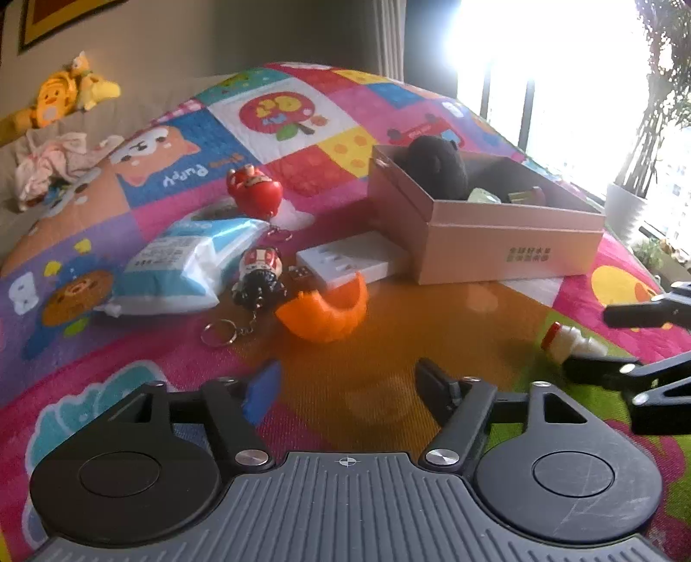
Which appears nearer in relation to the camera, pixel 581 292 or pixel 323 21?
pixel 581 292

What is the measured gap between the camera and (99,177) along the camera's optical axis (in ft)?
1.058

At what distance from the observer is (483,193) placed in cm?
33.9

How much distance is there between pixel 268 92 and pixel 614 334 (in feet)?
2.057

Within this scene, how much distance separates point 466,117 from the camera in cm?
58.4

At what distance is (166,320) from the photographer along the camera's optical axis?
0.201 m

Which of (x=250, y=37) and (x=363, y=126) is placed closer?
(x=363, y=126)

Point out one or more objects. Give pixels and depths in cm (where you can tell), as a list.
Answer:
- wall [258, 30]: 101.8 cm
- patchwork play mat [276, 126]: 47.0 cm
- potted plant [626, 207]

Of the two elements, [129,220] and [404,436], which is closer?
[404,436]

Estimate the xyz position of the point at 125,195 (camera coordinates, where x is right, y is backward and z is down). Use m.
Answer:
(-0.271, -0.319, -0.111)

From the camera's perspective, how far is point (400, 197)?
0.877 feet

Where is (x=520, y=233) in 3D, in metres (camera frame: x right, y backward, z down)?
(0.137, -0.225, -0.041)

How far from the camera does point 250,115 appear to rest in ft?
1.549

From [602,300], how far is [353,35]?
3.994ft

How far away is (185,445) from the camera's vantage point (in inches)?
2.42

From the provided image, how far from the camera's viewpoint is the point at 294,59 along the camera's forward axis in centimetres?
113.1

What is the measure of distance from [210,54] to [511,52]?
265.0 cm

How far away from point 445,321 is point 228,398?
0.534ft
